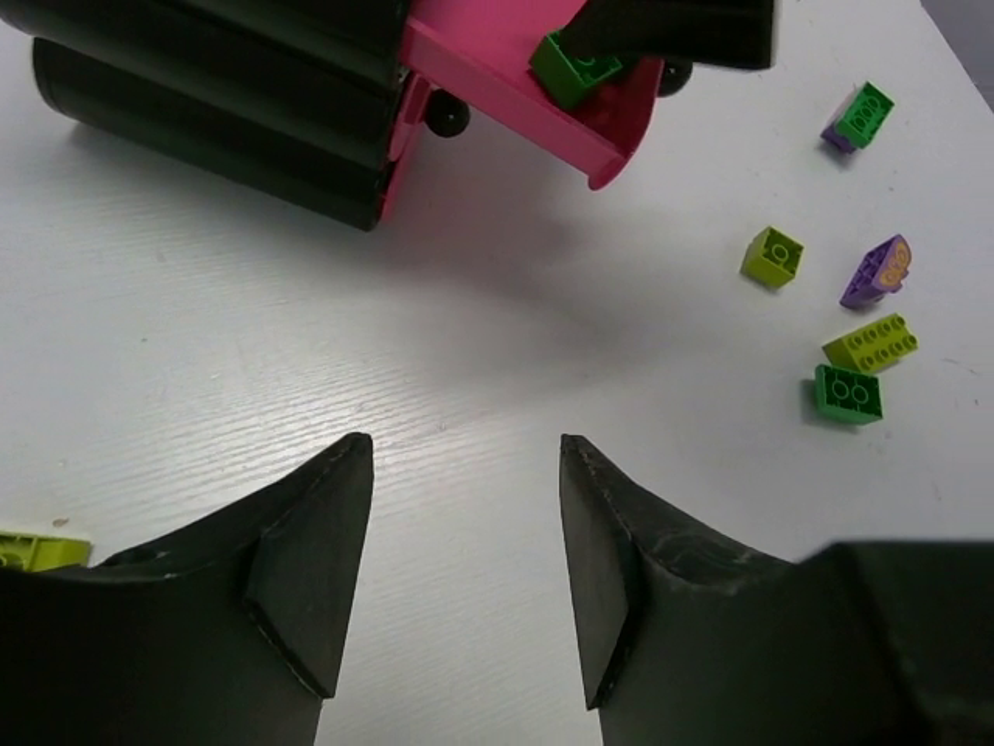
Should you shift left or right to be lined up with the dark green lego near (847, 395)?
Right
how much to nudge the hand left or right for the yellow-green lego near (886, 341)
Right 0.299 m
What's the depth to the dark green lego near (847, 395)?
0.417 m
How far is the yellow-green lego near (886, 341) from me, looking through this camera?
0.445 m
